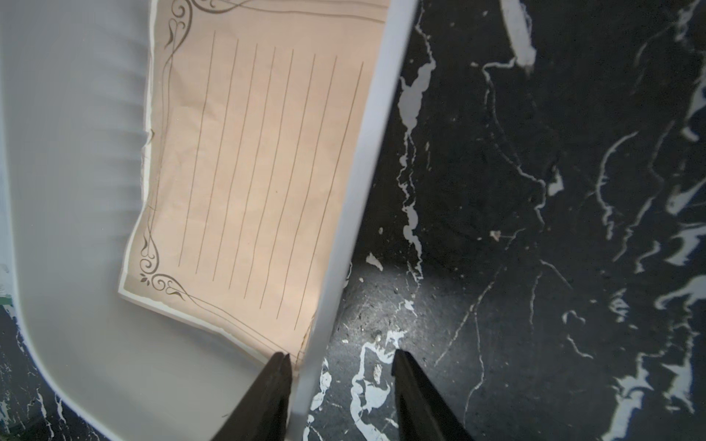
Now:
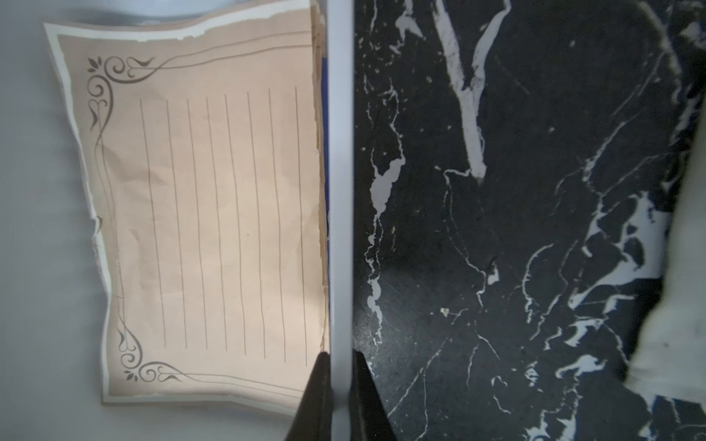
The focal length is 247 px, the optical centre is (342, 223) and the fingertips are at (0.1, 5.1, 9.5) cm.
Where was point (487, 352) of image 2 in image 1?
[554, 282]
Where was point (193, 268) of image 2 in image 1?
[220, 205]
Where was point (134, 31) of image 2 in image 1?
out of view
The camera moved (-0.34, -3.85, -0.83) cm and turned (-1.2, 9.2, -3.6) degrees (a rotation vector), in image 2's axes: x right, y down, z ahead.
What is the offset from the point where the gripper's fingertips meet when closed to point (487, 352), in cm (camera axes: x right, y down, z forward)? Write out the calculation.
Match in image 1: (554, 282)
Lens distortion: small
Corrected for the turn = (554, 282) rotated by (1.2, -9.2, 3.6) degrees = (489, 281)
Shift in y = 281 - 352 = -71 px
Pixels from centre = 281 - 223 = 58 px
Depth = (focal length * move down - pixels from centre * move ahead) / shift = (247 * (-3.85) - 58 * (-0.83)) / (-71) = (-950.95 - (-48.14)) / (-71) = -902.81 / (-71) = 12.7 cm
Right of the camera ≈ 7.5 cm
Down from the camera ≈ 6.2 cm
From the fingertips = (right, down, depth) - fingertips = (7.5, 6.2, 12.7) - (0.1, 5.1, 9.5) = (7.4, 1.1, 3.2) cm
Would the fingertips close on that exact spot? no
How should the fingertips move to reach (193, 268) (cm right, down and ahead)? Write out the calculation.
Match in image 1: (220, 205)
Lens distortion: small
Corrected for the turn = (220, 205) rotated by (1.2, -9.2, 3.6) degrees = (167, 188)
Shift in y = 188 - 268 = -80 px
Pixels from centre = 188 - 223 = -35 px
Depth = (focal length * move down - pixels from centre * move ahead) / shift = (247 * (-3.85) - (-35) * (-0.83)) / (-80) = (-950.95 - 29.05) / (-80) = -980 / (-80) = 12.2 cm
Right of the camera = (x - centre x) * depth / focal length = (193 - 342) * 12.2 / 247 = -7.4 cm
Down from the camera = (y - centre y) * depth / focal length = (268 - 223) * 12.2 / 247 = 2.2 cm
From the fingertips = (right, down, depth) - fingertips = (-7.4, 2.2, 12.2) - (0.1, 5.1, 9.5) = (-7.5, -2.9, 2.7) cm
Would the fingertips close on that exact spot? no
